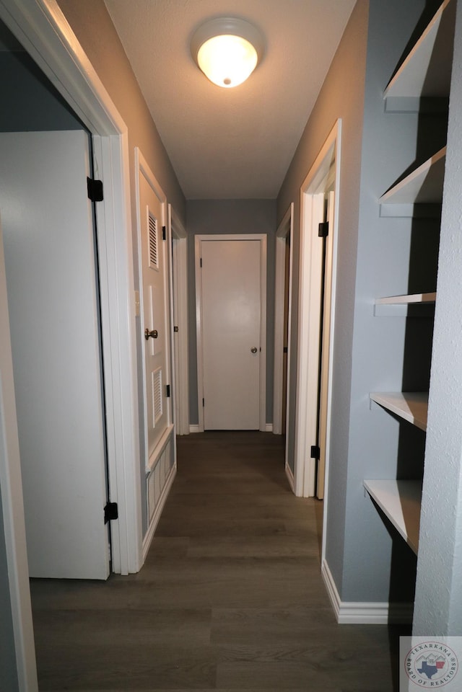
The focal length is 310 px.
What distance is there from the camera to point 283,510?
79.6 inches

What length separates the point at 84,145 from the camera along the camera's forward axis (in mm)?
1248

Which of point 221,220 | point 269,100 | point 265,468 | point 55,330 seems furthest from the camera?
point 221,220

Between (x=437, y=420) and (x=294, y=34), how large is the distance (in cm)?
156

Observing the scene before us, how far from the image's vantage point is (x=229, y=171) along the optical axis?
2510 mm

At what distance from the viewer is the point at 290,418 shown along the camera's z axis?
2.38 m

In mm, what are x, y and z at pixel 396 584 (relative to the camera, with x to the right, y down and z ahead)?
(679, 980, 1261)

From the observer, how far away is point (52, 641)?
1201 mm

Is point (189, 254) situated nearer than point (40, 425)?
No

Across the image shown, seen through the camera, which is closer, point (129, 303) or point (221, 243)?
point (129, 303)

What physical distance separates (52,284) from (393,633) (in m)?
1.99

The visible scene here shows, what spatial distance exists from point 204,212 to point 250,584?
9.93 feet

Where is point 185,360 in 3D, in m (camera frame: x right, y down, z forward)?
(-0.47, 0.15, 3.22)

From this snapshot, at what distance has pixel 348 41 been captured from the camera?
120 cm

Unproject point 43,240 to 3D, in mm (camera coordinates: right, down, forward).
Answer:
(-783, -442, 1286)

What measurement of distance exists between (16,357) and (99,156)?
36.6 inches

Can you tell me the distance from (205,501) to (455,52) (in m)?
2.33

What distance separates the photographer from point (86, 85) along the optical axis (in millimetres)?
1021

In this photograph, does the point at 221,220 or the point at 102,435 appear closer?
the point at 102,435

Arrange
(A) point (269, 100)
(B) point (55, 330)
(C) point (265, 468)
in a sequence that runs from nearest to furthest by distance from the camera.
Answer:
(B) point (55, 330) → (A) point (269, 100) → (C) point (265, 468)

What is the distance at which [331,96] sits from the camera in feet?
4.60

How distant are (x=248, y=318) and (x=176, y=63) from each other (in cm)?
215

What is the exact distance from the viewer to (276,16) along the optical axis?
118 cm
